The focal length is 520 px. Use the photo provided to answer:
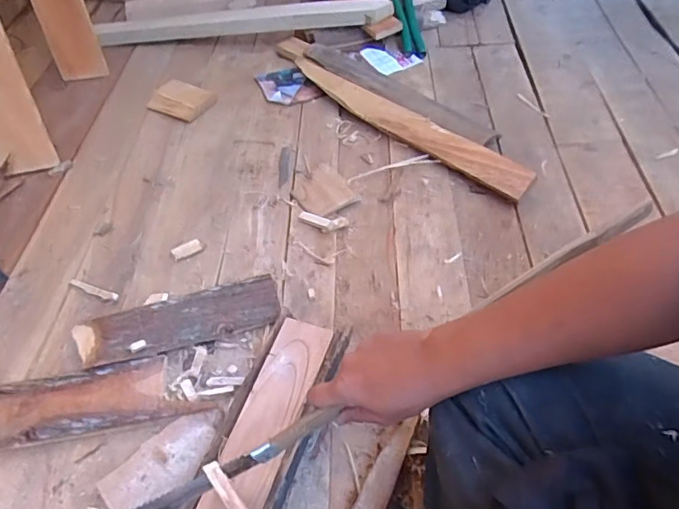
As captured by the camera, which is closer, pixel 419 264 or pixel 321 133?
pixel 419 264

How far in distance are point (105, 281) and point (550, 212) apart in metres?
0.651

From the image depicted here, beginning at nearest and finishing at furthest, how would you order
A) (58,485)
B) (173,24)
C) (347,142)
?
(58,485), (347,142), (173,24)

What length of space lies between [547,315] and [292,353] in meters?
0.298

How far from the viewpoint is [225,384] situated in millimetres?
614

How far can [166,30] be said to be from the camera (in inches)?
46.24

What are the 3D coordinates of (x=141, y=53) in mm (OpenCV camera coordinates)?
(-449, -455, 1182)

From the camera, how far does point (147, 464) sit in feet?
1.813

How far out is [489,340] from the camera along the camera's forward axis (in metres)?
0.381

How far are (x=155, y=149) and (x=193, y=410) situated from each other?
0.551 m

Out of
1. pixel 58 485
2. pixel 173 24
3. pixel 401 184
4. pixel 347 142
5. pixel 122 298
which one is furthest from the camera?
pixel 173 24

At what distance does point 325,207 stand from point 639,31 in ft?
2.546

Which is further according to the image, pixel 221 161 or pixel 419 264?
pixel 221 161

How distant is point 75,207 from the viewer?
0.855m

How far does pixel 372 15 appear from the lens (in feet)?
3.550

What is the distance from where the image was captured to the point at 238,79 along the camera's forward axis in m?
1.092

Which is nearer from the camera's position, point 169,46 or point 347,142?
point 347,142

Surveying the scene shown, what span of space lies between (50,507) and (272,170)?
0.552 meters

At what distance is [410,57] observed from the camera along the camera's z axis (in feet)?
3.495

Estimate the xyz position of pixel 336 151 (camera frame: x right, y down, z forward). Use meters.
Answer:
(-0.005, -0.173, 0.879)

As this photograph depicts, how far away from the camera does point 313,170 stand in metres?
0.865

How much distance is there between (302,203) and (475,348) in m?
0.476

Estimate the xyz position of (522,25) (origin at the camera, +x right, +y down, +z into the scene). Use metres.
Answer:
(0.393, -0.494, 1.123)
